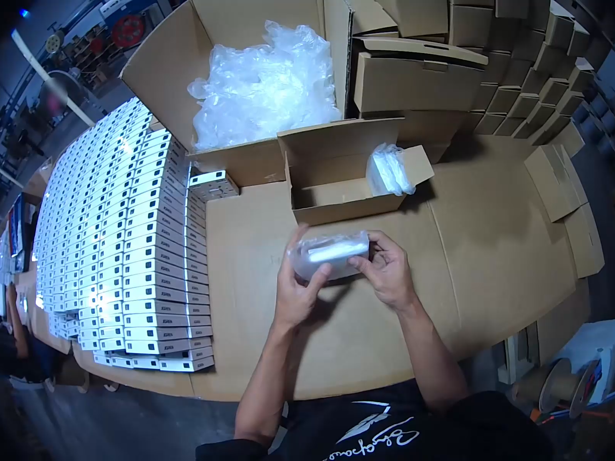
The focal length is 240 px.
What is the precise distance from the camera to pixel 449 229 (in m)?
0.460

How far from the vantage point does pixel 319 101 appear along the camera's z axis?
40.6cm

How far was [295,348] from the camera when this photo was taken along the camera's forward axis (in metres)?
0.419

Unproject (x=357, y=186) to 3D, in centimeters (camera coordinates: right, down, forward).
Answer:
(10.8, -9.6, 50.4)

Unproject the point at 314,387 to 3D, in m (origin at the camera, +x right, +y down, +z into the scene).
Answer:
(0.010, 0.303, 0.383)

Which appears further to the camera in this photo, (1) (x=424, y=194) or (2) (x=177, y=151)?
(1) (x=424, y=194)

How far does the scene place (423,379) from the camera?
32.2 cm

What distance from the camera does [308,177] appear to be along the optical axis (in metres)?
0.484

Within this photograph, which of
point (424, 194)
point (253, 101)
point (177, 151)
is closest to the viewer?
point (253, 101)

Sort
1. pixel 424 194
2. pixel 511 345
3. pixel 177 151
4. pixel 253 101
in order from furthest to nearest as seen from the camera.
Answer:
pixel 511 345, pixel 424 194, pixel 177 151, pixel 253 101

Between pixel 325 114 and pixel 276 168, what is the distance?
0.513ft

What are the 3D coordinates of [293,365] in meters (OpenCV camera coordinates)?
(-0.030, 0.261, 0.407)

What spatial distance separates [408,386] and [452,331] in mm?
152

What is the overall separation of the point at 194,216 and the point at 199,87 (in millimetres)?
273

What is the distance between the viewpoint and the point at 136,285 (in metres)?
0.308

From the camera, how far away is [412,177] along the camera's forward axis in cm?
39.4

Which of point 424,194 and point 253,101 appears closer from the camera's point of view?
point 253,101

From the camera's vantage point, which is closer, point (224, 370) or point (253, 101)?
point (253, 101)

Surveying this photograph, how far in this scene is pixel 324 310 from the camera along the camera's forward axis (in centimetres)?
43.9

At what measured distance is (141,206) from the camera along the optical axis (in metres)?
0.352

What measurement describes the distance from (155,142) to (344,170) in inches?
16.05

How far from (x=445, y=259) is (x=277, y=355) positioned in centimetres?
38.3

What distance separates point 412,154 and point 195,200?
46.3cm
